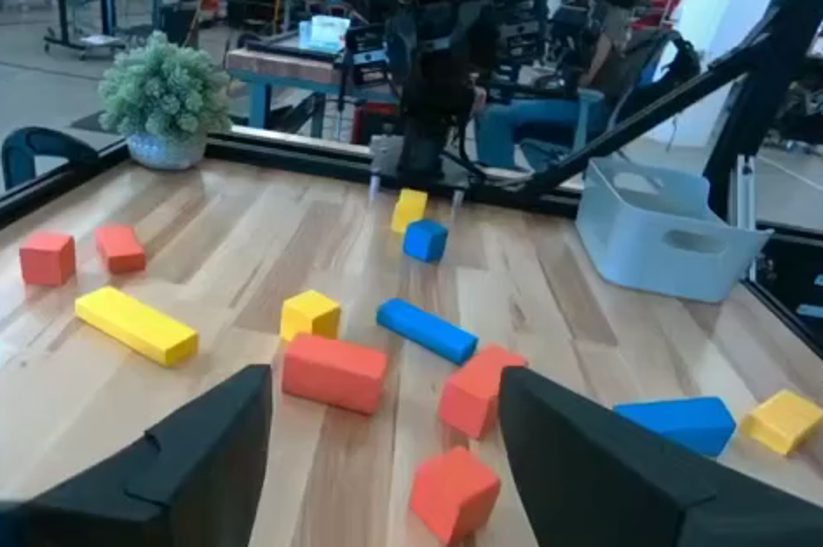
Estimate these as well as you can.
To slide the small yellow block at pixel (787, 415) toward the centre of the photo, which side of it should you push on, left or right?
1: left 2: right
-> 2
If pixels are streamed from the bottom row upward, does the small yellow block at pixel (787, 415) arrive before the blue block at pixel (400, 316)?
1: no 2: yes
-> 2
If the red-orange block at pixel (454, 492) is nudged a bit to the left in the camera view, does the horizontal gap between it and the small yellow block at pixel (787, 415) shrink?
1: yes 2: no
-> 2
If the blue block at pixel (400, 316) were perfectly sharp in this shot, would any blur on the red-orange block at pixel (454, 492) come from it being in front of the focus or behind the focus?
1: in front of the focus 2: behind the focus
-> 1
